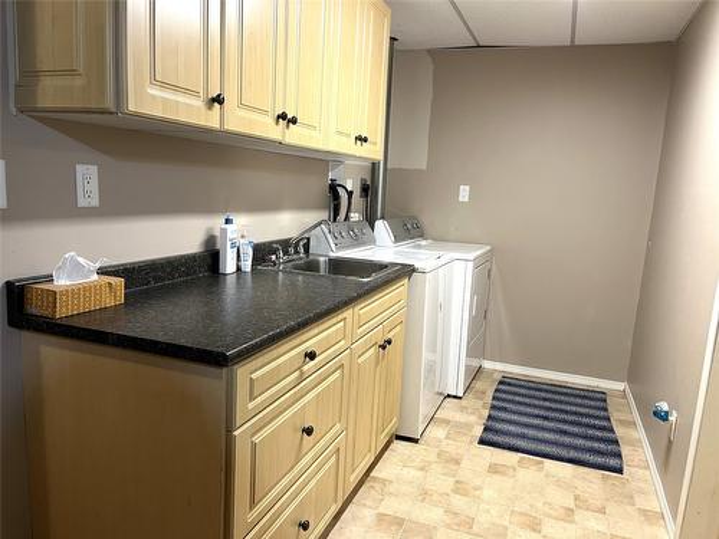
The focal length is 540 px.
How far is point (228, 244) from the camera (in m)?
1.976
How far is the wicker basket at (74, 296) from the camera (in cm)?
128.1
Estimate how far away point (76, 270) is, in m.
1.346
